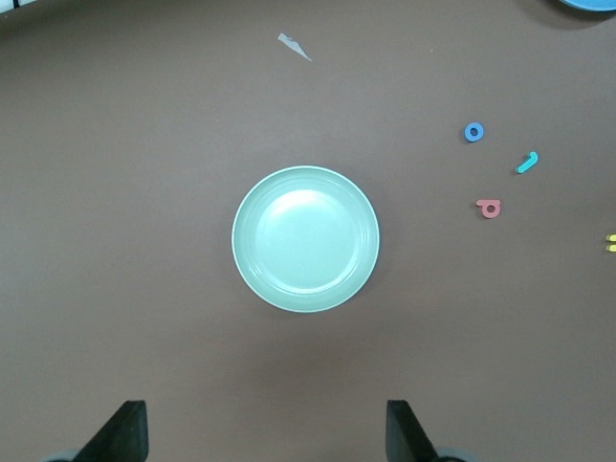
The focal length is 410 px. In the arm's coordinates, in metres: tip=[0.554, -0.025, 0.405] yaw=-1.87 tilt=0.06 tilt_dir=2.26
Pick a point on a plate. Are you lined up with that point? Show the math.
Plate: pixel (305, 229)
Where the gripper would land: (295, 260)
Error right in the picture ≈ 0.014 m
Error up in the picture ≈ 0.043 m
Picture right, in the arm's axes = (cos(yaw), sin(yaw)) = (cos(-1.87), sin(-1.87)) = (-0.295, -0.956)
Picture up, in the arm's axes = (-sin(yaw), cos(yaw)) = (0.956, -0.295)
Move = error right · picture right + error up · picture up = 0.014 · (-0.295, -0.956) + 0.043 · (0.956, -0.295) = (0.037, -0.026) m
Goal = tip + move = (0.554, -0.025) + (0.037, -0.026) = (0.591, -0.051) m
Length of the move = √(0.037² + (-0.026)²) = 0.045 m
Lined up (within 0.02 m)? 0.045 ≥ 0.02, so no
